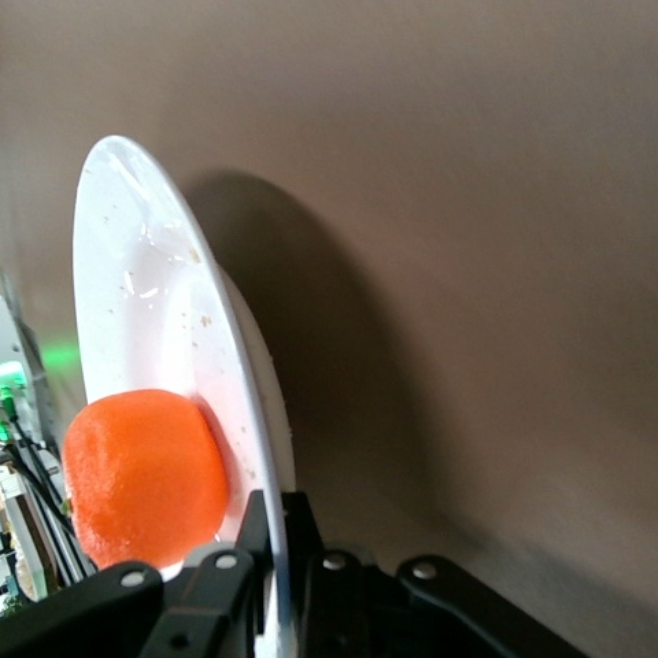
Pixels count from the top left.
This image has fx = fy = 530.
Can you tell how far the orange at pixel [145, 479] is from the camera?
About 8.0 in.
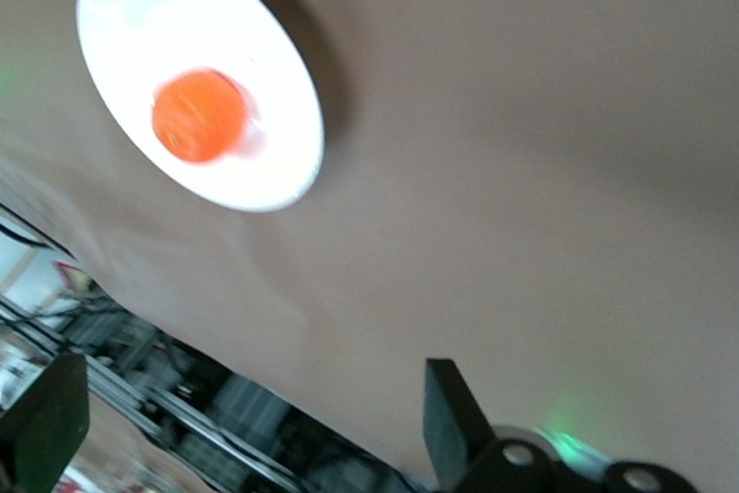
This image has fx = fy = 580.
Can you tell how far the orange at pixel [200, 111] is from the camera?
About 16.4 in.
